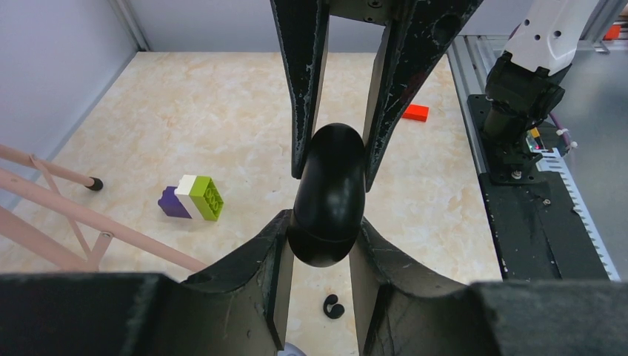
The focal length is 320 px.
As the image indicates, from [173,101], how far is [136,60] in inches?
8.01

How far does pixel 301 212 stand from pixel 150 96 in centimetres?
65.4

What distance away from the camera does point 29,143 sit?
0.54 metres

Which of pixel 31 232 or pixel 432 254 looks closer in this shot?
pixel 31 232

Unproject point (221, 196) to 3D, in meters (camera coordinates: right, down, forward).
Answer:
(-0.147, 0.027, 0.483)

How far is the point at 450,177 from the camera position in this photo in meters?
0.48

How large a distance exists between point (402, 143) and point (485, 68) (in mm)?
276

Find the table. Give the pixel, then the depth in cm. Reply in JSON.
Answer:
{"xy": [223, 97], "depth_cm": 62.7}

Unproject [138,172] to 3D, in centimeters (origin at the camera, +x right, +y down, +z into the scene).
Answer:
(-29.5, -0.9, 52.0)

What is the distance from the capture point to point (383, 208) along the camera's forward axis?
454mm

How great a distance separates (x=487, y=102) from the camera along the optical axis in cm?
56.2

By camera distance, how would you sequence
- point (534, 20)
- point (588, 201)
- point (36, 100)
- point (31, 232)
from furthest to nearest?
point (36, 100) > point (588, 201) > point (534, 20) > point (31, 232)

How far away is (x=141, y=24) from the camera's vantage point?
2.486 ft

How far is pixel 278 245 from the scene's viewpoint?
0.334 feet

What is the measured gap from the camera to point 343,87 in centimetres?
62.6

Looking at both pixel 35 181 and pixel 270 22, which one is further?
pixel 270 22

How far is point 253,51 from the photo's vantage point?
781 mm

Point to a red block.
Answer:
[415,111]

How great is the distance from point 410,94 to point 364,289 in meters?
0.07
